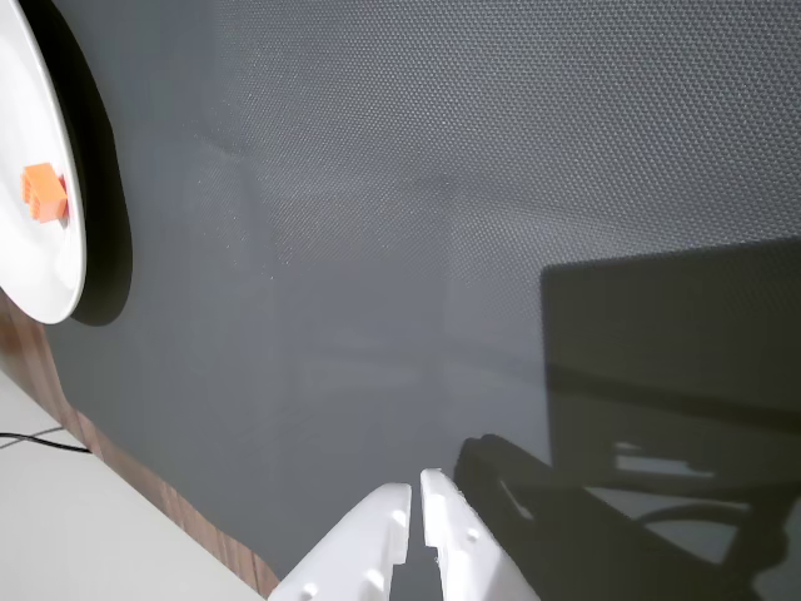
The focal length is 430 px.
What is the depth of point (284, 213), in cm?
14.9
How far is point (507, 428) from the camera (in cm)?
12.4
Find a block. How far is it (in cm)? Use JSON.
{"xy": [44, 192], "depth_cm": 21.1}
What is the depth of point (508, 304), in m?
0.111
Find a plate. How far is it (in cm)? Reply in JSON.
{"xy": [39, 256], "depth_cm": 26.5}
